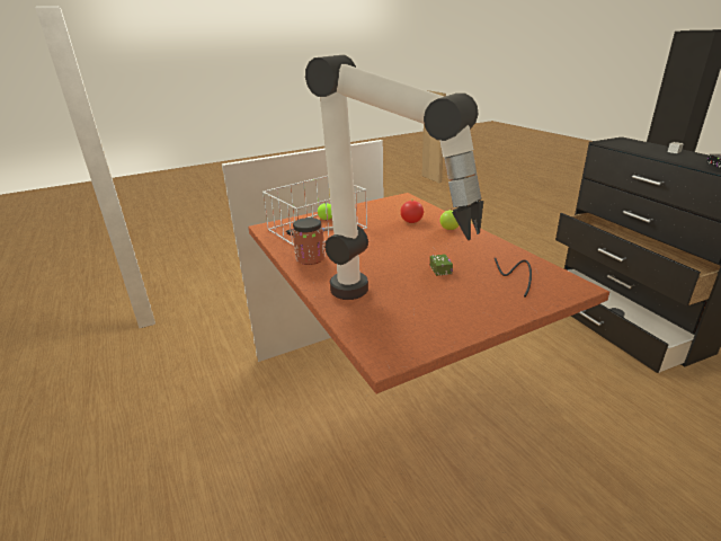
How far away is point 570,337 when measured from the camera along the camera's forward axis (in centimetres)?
219.9

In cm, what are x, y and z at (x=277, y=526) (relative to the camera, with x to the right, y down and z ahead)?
(-25.8, 80.0, 141.0)

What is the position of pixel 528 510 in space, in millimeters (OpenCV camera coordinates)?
(533, 757, 1428)

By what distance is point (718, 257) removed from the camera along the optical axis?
1749mm

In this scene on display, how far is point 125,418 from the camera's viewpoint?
1836mm

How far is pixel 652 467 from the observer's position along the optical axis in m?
1.548

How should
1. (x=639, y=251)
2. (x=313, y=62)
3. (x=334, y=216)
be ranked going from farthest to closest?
(x=639, y=251) > (x=334, y=216) > (x=313, y=62)

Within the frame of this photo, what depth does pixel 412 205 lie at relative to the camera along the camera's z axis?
4.988ft

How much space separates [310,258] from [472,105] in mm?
637

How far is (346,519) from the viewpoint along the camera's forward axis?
142.4 centimetres

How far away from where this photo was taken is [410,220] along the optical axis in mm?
1533

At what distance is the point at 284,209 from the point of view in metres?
1.873

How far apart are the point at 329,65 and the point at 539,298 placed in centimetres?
72.0

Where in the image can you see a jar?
(309, 240)

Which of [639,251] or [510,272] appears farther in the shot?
[639,251]

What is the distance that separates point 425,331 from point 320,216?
738mm

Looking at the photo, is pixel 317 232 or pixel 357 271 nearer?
pixel 357 271

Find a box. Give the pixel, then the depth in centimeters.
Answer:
(441, 265), 121.2 centimeters

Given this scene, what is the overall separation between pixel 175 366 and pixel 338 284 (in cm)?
133.9
